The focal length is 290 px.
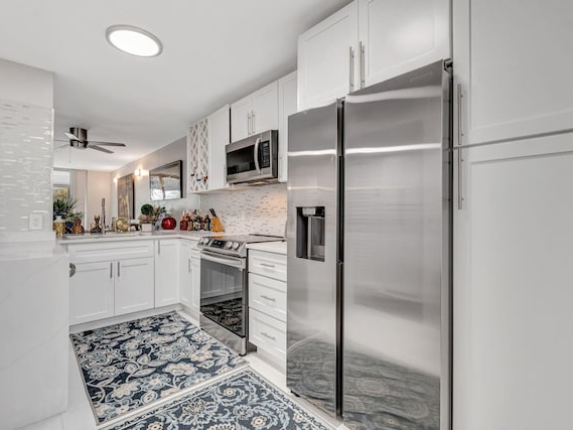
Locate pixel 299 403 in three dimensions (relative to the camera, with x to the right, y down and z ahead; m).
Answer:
(0.08, 1.15, 1.81)

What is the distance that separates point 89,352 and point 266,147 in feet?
7.49

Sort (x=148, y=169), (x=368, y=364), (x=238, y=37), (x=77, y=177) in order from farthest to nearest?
(x=77, y=177) > (x=148, y=169) > (x=238, y=37) > (x=368, y=364)

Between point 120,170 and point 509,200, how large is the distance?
8.70 metres

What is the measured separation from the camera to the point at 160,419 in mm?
1651

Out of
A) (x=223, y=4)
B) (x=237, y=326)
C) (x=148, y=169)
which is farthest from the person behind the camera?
(x=148, y=169)

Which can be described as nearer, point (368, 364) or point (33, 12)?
point (368, 364)

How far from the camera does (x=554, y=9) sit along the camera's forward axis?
999mm

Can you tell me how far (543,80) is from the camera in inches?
40.2

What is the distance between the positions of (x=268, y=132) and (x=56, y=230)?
2515 mm

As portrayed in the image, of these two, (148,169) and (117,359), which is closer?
(117,359)

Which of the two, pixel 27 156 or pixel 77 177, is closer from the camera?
pixel 27 156

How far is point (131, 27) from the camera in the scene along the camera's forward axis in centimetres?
193

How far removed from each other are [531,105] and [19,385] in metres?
2.72

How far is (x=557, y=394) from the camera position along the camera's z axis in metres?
1.00

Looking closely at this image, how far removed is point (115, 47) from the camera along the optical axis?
214 centimetres

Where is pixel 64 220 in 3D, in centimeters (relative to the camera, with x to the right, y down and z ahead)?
(-243, 5, 322)

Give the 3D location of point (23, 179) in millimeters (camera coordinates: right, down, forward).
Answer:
(-2127, -286, 2371)

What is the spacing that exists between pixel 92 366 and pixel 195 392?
0.95m

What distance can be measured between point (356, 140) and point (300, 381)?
1448 mm

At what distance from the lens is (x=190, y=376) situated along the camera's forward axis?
6.87ft

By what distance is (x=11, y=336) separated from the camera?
1.58 meters

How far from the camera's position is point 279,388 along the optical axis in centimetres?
196
